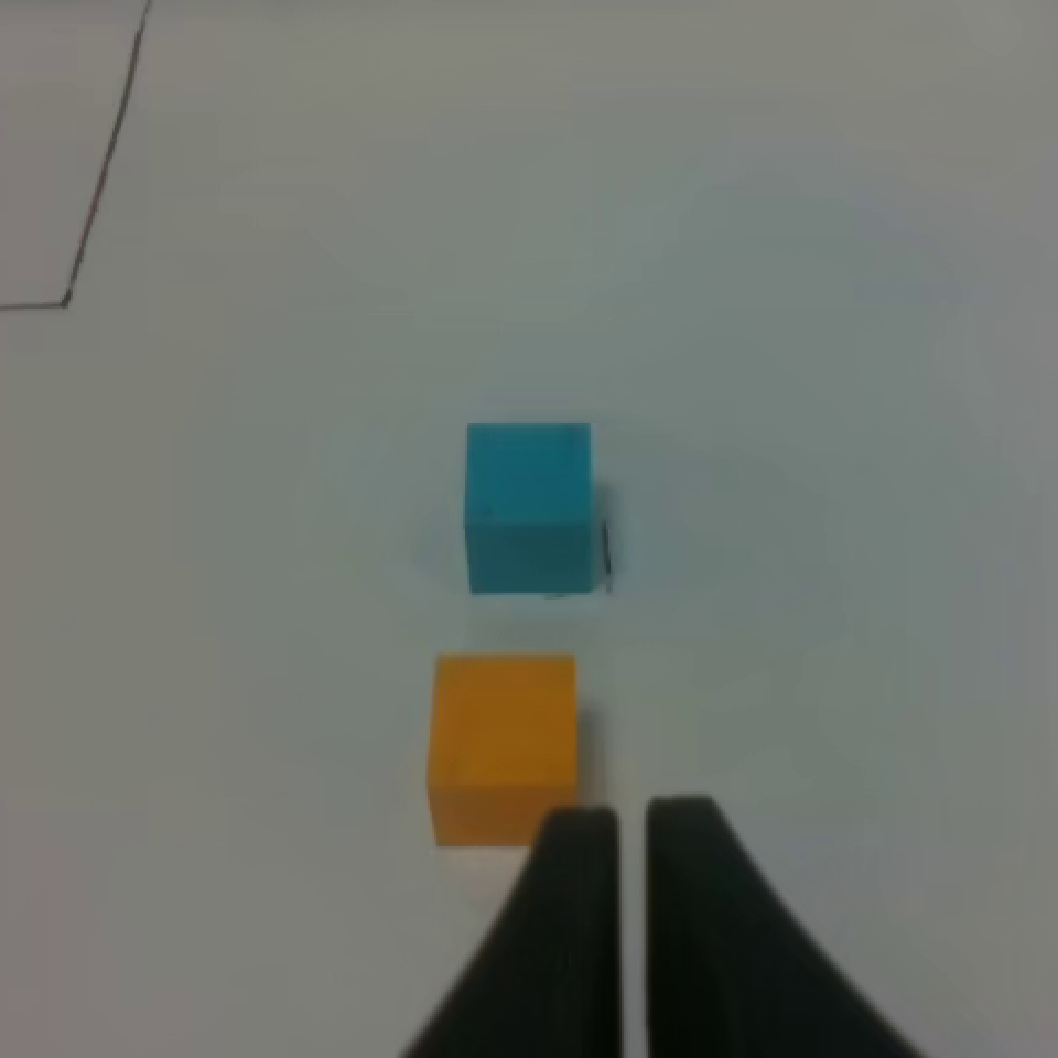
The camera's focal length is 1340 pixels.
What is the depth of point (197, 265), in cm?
54.0
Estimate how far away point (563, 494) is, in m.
0.420
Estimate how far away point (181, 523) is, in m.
0.459
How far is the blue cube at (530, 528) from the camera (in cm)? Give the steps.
True size: about 5.4 cm
Edges: (530, 426), (530, 591)
Size in pixels = 591 - 426 = 165 px
Distance from the camera = focal length * true size / size in pixels = 1340 * 5.4 / 165 = 43.9 cm
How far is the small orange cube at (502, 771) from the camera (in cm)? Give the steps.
True size: about 5.4 cm
Edges: (502, 655), (502, 845)
Size in pixels = 845 - 655 = 190 px
Distance from the camera = focal length * true size / size in pixels = 1340 * 5.4 / 190 = 38.1 cm
